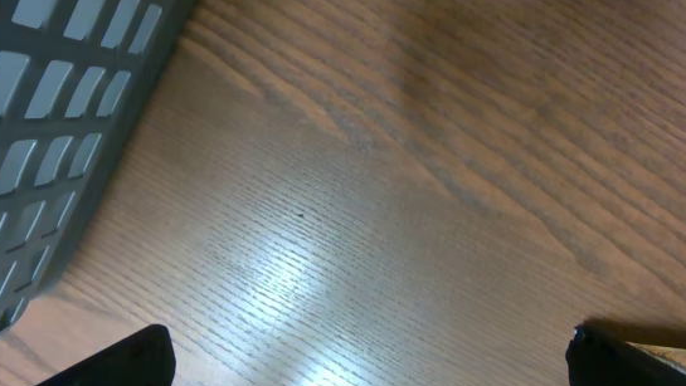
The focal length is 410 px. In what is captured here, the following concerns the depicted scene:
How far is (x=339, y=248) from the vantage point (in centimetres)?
26.4

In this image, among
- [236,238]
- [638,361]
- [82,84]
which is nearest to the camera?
[638,361]

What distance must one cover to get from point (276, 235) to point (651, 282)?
0.788ft

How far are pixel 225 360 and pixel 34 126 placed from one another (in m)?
0.19

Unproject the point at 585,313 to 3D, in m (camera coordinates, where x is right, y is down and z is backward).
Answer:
(0.156, 0.078, -0.250)

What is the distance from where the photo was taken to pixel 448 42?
0.24m

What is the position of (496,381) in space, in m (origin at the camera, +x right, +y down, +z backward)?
(0.103, 0.126, -0.263)

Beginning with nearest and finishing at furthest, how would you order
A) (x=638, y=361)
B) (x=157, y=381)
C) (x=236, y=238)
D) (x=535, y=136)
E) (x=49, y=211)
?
(x=638, y=361)
(x=157, y=381)
(x=49, y=211)
(x=535, y=136)
(x=236, y=238)

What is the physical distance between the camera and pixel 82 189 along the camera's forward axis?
0.24 metres

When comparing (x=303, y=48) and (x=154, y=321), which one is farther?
(x=154, y=321)

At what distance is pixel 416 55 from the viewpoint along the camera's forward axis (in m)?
0.24

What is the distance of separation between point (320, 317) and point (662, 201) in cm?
22.7

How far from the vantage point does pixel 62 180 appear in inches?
8.42

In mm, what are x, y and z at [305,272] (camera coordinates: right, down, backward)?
(-24, 52, -269)

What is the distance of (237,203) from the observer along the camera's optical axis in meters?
0.27

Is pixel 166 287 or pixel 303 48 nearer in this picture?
pixel 303 48

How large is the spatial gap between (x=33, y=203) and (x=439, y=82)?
22.0cm

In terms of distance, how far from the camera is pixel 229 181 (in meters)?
0.27

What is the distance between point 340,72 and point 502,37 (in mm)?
98

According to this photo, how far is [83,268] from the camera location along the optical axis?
28.8 cm

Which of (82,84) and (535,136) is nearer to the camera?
(82,84)

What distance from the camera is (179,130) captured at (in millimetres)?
267

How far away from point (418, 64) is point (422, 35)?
0.055 feet
